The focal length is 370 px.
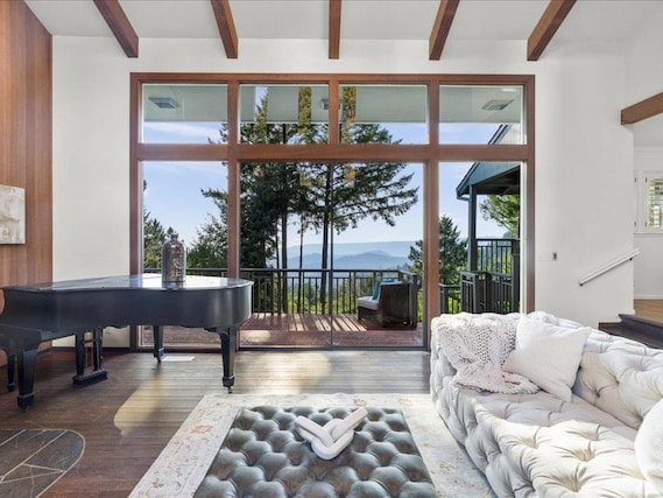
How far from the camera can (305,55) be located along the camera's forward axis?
4.52m

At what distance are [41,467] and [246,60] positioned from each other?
4.32 metres

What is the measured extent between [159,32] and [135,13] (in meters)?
0.28

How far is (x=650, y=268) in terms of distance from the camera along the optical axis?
6.10 metres

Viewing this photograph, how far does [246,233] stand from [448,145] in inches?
107

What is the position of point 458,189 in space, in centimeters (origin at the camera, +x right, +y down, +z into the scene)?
(158, -74, 464)

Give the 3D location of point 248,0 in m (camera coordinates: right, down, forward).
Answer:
(-0.91, -2.74, 4.09)

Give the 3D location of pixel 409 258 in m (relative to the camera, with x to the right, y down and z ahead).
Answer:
(0.99, 0.12, 4.71)

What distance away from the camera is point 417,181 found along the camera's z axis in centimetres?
468

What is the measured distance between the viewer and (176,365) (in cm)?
399

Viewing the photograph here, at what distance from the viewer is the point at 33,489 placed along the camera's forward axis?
2.00 m

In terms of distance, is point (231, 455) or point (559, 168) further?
point (559, 168)

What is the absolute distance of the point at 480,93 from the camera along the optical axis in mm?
4657

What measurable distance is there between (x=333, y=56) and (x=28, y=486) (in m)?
4.68

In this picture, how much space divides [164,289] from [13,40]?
11.2 feet

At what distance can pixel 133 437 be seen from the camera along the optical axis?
2.53 meters

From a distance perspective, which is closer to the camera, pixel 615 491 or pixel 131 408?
pixel 615 491

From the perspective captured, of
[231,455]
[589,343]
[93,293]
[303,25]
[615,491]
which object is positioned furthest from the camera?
[303,25]

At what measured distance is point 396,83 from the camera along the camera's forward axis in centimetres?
459

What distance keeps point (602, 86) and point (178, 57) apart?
515cm

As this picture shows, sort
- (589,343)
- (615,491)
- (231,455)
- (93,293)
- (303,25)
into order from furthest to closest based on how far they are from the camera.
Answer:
(303,25) > (93,293) > (589,343) > (231,455) > (615,491)

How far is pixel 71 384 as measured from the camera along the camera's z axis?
3.45 metres

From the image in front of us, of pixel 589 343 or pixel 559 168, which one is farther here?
pixel 559 168
